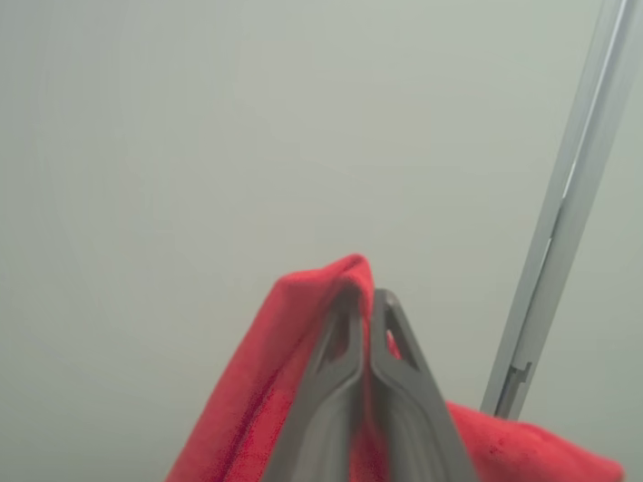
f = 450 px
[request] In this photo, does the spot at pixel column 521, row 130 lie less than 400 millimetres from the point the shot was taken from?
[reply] No
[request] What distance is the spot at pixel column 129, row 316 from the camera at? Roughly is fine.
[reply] About 604 millimetres
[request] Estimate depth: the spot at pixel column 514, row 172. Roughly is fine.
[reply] About 604 millimetres
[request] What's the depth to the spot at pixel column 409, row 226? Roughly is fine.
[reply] About 609 millimetres
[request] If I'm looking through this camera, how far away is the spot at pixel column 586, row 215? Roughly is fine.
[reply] About 627 millimetres
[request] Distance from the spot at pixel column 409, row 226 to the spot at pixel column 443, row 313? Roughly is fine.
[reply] About 139 millimetres
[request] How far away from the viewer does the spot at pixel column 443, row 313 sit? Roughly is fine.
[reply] About 638 millimetres
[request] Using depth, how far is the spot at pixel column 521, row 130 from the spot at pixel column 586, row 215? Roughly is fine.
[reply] About 168 millimetres
